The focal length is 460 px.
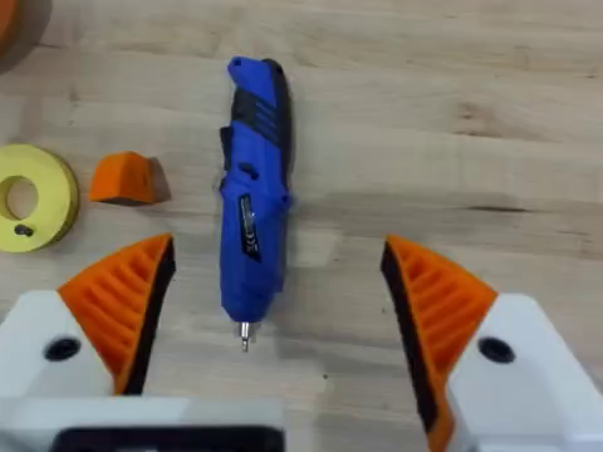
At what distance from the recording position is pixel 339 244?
1.260 ft

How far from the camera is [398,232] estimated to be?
385 mm

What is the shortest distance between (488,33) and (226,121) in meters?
0.23

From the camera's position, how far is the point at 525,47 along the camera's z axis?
391 mm

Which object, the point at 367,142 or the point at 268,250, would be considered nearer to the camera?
the point at 268,250

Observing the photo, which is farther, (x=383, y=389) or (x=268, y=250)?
(x=383, y=389)

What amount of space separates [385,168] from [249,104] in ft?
0.41

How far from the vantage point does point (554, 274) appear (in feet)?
1.28

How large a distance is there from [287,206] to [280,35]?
14.8cm

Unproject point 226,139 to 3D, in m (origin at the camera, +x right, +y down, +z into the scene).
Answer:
(-0.059, -0.067, 0.354)

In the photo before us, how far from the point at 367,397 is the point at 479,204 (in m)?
0.18

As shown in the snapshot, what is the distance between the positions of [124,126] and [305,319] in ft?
0.73

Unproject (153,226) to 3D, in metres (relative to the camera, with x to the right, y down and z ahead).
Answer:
(-0.125, 0.000, 0.379)

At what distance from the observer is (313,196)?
0.38 m

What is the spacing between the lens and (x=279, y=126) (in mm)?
350

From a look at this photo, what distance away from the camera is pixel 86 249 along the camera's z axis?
376 mm

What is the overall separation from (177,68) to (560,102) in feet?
1.04

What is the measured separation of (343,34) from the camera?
1.264ft

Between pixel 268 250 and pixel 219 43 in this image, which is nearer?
pixel 268 250

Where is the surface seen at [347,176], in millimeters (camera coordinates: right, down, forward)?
(37, -41, 385)

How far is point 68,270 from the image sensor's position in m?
0.38
